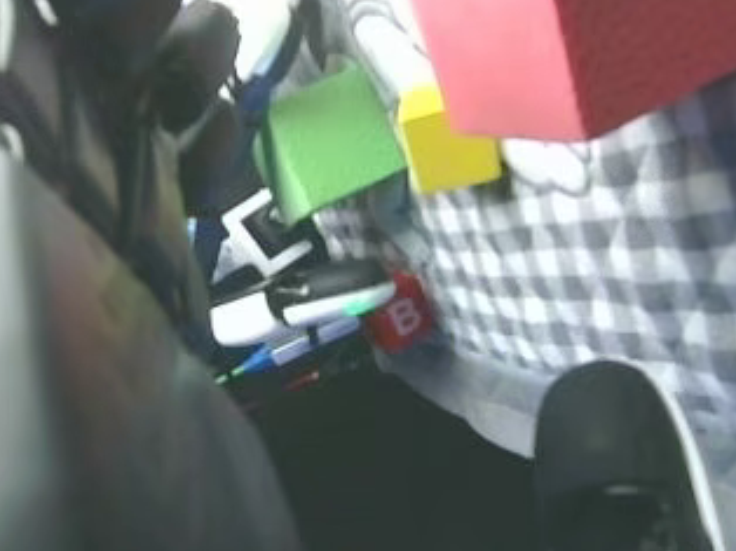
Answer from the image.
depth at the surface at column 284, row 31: 34cm
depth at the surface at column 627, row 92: 16cm
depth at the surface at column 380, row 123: 33cm
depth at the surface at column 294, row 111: 33cm
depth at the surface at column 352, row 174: 33cm
